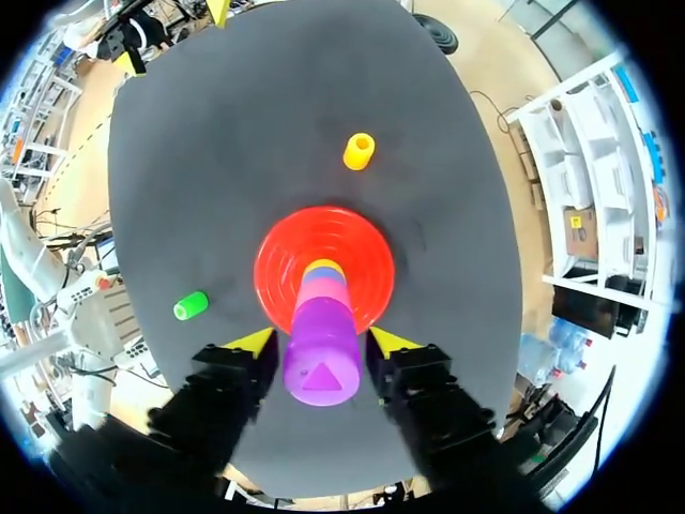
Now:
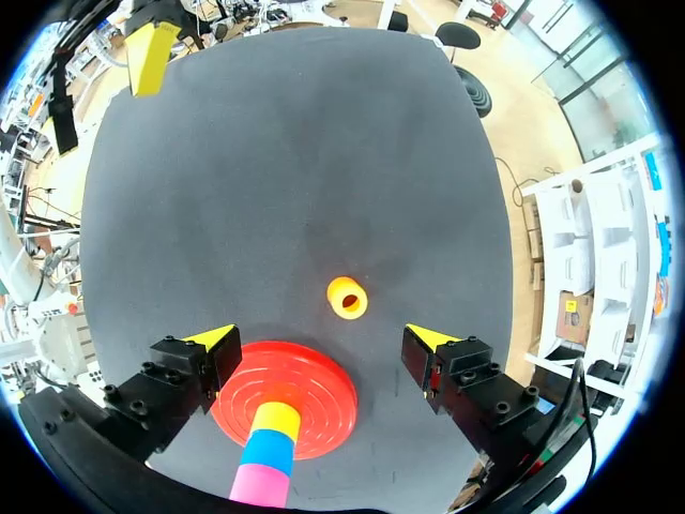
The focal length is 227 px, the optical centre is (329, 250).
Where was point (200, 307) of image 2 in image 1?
[236, 201]
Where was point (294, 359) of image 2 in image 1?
[326, 217]
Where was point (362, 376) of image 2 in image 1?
[388, 229]
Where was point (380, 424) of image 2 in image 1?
[418, 286]
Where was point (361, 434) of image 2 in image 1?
[403, 301]
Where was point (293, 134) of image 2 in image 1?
[292, 65]
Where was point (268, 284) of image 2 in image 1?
[293, 163]
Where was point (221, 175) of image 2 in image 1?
[240, 102]
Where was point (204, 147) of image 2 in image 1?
[221, 89]
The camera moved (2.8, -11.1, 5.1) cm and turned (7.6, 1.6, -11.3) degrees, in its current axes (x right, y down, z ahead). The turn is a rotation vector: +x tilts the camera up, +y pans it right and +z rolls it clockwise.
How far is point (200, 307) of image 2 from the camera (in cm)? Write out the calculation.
In image 1: (236, 201)
Lens distortion: too large to triangulate
Estimated depth: about 21.4 cm
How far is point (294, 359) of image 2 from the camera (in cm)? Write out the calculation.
In image 1: (326, 217)
Lens distortion: too large to triangulate
Estimated depth: about 19.5 cm
